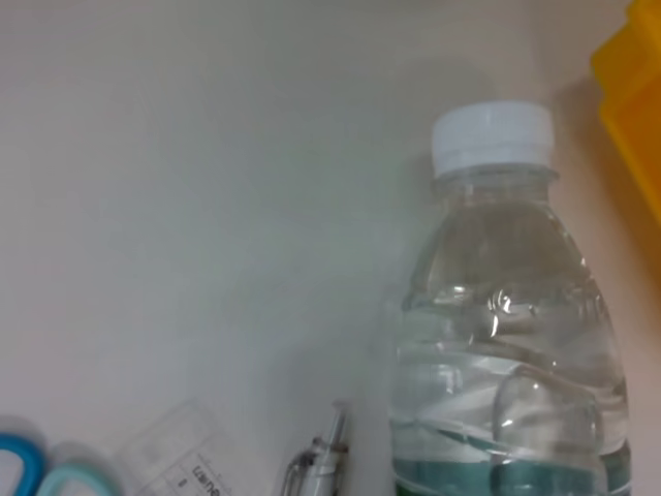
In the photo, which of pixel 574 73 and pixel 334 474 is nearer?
pixel 334 474

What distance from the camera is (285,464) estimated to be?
0.608 ft

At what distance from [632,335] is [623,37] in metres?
0.093

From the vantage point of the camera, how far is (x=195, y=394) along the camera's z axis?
0.186 meters

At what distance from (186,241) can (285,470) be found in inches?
2.93

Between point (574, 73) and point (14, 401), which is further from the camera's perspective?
point (574, 73)

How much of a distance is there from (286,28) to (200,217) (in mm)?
67

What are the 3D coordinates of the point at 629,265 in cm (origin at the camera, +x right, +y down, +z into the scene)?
(9.4, 0.5, 20.3)

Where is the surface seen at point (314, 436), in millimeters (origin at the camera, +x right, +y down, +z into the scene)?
(-7, 56, 187)

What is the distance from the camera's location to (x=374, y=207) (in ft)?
0.647

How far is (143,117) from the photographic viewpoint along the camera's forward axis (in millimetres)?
194

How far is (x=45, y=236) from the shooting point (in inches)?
7.36

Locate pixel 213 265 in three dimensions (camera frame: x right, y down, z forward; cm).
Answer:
(-3.8, 0.5, 19.1)

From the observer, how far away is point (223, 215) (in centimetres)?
19.3

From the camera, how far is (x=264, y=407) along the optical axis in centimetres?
18.7

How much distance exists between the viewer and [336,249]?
19.5 centimetres

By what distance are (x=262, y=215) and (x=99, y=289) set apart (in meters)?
0.053

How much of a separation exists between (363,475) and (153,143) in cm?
11.9

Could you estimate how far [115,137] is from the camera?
192 millimetres

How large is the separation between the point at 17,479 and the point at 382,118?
151mm
